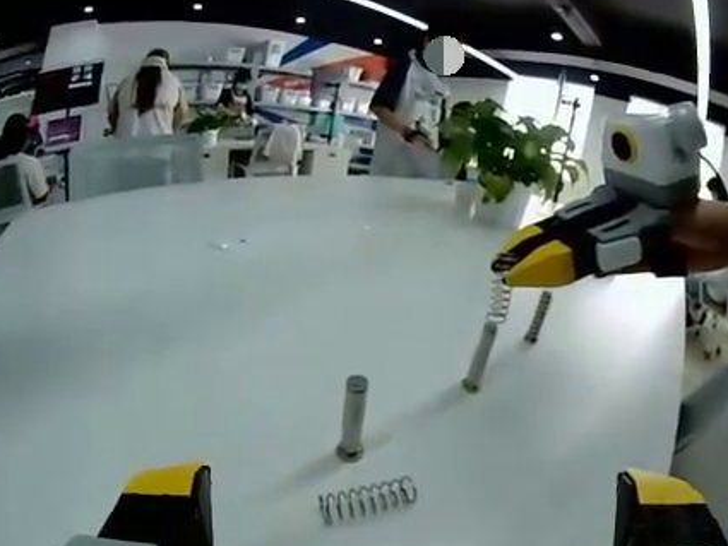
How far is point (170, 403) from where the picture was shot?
0.220 meters

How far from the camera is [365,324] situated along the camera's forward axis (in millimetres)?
353

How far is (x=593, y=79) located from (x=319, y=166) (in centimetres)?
429.6

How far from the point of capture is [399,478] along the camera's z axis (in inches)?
7.35

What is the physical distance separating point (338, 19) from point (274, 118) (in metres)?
1.862

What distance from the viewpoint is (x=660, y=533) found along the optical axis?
46 millimetres

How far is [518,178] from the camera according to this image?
816mm

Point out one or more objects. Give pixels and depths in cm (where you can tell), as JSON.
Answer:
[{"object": "held spring", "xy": [497, 300]}, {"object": "loose spring", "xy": [369, 497], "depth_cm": 17.2}]

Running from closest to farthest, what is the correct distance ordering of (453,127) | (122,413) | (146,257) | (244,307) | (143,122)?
1. (122,413)
2. (244,307)
3. (146,257)
4. (453,127)
5. (143,122)

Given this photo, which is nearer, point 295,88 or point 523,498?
point 523,498

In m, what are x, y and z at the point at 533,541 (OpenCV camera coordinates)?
(0.087, 0.146, 0.141)

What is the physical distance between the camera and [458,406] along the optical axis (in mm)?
251

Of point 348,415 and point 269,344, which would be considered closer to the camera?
point 348,415

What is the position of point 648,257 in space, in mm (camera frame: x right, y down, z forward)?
(197, -16, 198)

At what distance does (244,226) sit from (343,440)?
0.503 m

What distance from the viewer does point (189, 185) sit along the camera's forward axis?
0.976 metres

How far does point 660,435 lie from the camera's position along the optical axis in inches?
8.31

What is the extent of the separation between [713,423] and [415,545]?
320 millimetres
